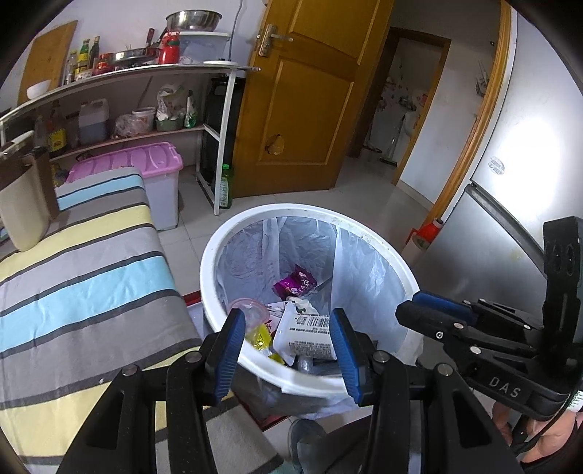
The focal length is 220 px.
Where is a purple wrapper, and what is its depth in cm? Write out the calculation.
Pixel: (293, 283)
Edge pixels: (286, 276), (303, 295)
Span in pixels = sqrt((303 - 286)^2 + (295 - 276)^2) = 25 px
Actual span: about 4.1 cm
Distance from the camera = focal length * actual span / span in pixels = 220 * 4.1 / 25 = 36.1 cm
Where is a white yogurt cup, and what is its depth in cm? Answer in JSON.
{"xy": [304, 333], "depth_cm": 21.9}
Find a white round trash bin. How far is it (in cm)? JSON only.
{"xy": [219, 252], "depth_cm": 21.9}
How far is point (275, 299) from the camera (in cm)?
36.0
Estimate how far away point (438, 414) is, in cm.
4.5
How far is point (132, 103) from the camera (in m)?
0.745
